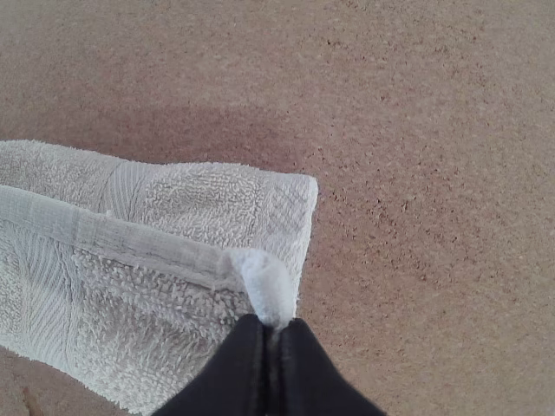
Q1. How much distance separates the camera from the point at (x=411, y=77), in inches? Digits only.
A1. 8

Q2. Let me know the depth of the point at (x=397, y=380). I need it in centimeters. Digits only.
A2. 18

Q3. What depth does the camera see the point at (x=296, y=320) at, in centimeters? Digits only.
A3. 9

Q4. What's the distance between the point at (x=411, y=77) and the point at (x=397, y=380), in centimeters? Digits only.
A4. 13

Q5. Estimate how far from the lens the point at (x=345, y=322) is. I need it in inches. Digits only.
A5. 7

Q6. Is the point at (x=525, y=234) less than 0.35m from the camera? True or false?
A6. true

